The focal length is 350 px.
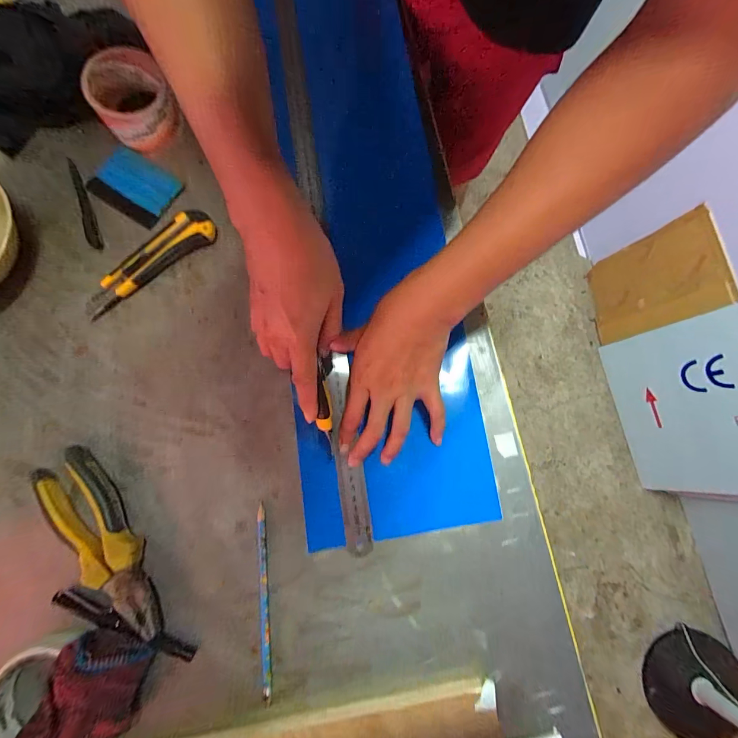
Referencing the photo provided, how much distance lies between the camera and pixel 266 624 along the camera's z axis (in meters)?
0.33

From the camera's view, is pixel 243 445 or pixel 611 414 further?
pixel 611 414

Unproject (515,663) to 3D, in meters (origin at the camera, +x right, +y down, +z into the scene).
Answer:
(0.137, 0.275, 0.327)

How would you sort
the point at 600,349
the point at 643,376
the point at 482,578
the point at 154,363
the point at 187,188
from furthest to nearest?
1. the point at 600,349
2. the point at 643,376
3. the point at 187,188
4. the point at 154,363
5. the point at 482,578

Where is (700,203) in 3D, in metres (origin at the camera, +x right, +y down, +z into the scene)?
(0.851, -0.426, 0.900)

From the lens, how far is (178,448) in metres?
0.37

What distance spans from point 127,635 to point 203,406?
0.702ft

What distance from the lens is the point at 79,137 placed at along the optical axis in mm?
440

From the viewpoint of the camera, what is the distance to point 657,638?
988mm

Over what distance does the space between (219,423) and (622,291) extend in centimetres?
123.2

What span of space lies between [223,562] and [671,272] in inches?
49.42

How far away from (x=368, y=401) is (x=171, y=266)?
282 mm

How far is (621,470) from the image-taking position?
1089mm

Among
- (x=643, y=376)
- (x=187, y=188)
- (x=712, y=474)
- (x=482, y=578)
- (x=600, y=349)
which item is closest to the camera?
(x=482, y=578)

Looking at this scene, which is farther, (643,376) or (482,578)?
(643,376)

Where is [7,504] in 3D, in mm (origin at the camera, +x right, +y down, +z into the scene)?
(-366, 137, 355)

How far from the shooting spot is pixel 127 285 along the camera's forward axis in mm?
389

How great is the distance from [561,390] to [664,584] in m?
0.61

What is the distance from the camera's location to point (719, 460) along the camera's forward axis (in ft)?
2.94

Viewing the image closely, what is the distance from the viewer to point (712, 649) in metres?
0.95

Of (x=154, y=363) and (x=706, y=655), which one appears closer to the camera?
(x=154, y=363)

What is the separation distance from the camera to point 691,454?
0.95m

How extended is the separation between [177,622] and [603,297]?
53.06 inches
